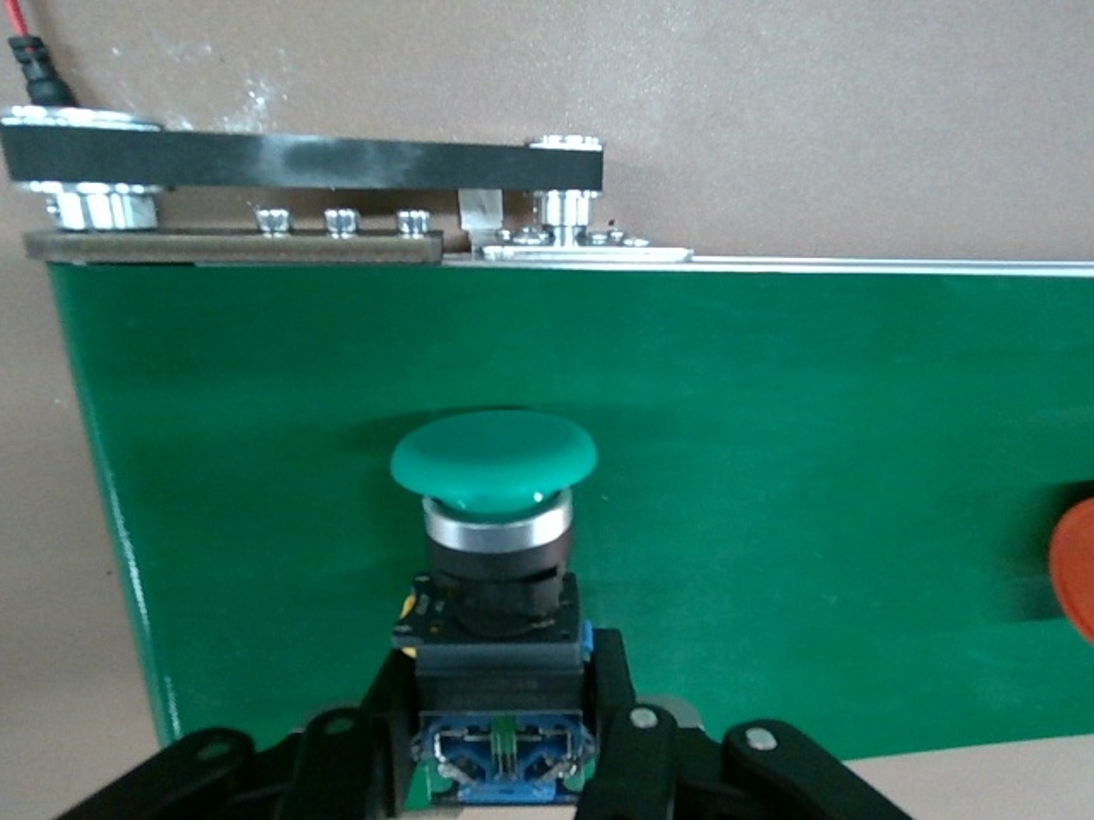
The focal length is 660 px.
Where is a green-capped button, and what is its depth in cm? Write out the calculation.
Location: (491, 462)
Opposite edges: (392, 464), (594, 464)
Span in the image = 594 − 392 = 202 px
Real span ≈ 3.9 cm
Distance from the camera = focal length × real span / span in the image = 660 × 3.9 / 202 = 12.7 cm
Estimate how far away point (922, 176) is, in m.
0.219
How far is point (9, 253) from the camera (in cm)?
18.7
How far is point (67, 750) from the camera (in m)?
0.245
